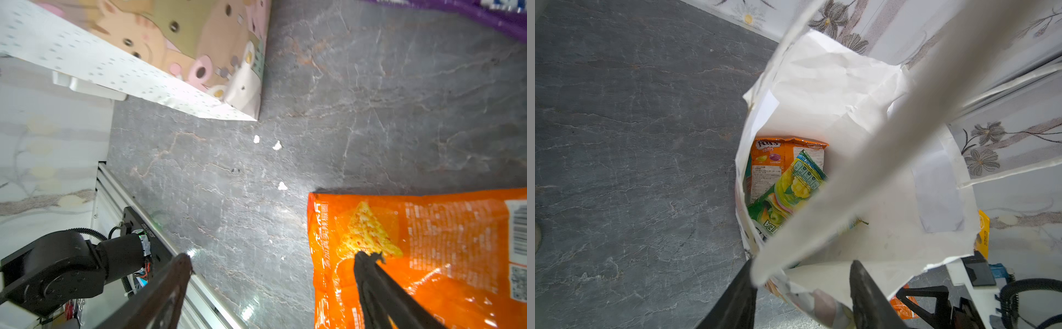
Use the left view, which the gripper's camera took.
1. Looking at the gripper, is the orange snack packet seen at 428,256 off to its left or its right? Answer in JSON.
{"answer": "right"}
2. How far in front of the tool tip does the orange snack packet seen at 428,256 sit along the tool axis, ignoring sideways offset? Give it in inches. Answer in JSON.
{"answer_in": 0.6}
